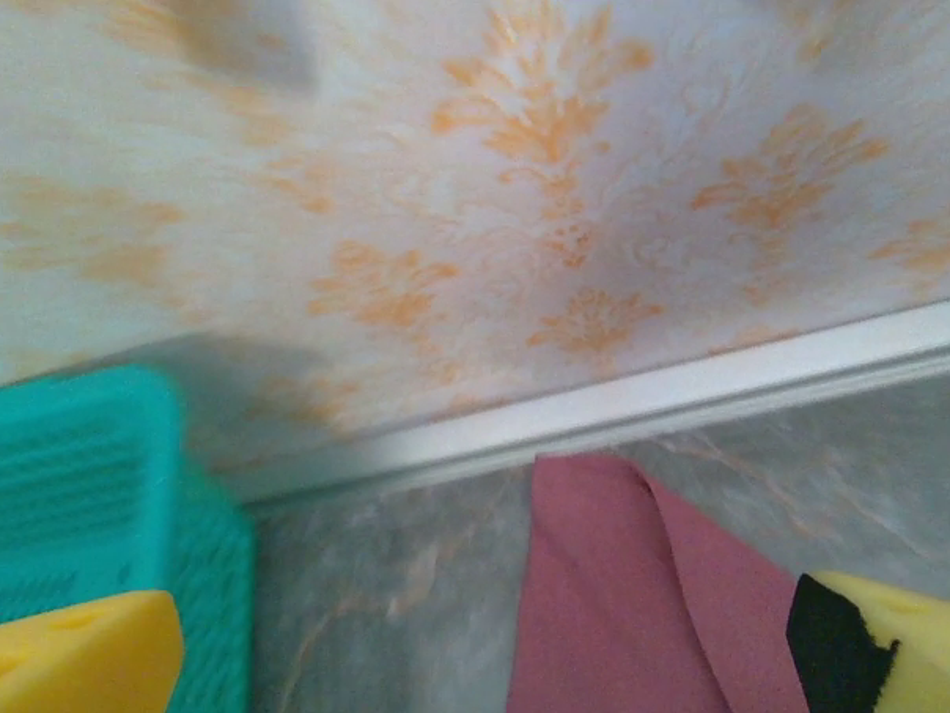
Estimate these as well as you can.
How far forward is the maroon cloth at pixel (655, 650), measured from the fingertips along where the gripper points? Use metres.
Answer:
0.101m.
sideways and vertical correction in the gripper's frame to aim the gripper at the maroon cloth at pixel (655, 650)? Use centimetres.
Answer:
Right by 6.8cm, down by 12.8cm.
